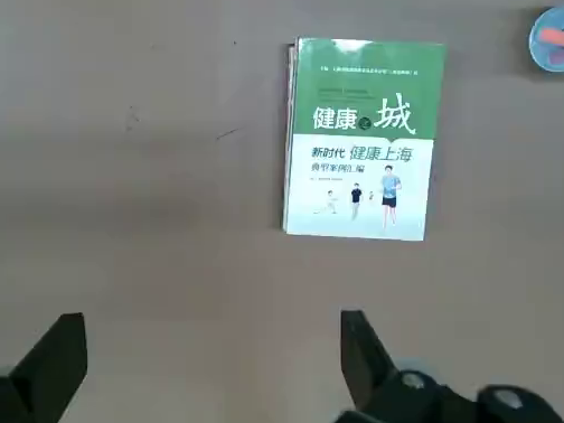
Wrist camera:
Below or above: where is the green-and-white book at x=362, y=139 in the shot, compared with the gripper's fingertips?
above

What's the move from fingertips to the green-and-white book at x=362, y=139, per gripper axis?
153 millimetres right, 39 millimetres up and 376 millimetres forward

